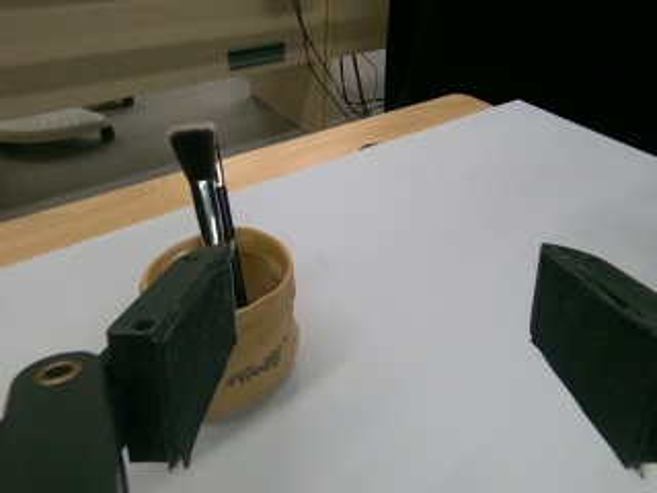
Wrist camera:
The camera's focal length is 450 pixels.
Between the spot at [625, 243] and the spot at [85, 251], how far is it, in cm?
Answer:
~45.9 centimetres.
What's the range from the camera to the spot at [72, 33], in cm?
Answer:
~116.5 centimetres.
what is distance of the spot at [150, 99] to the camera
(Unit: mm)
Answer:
~2081 millimetres.
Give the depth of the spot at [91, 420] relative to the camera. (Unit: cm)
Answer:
~5.6 centimetres.
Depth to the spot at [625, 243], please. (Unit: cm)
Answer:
~38.8 centimetres.
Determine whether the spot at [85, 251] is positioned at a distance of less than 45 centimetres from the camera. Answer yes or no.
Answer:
Yes.
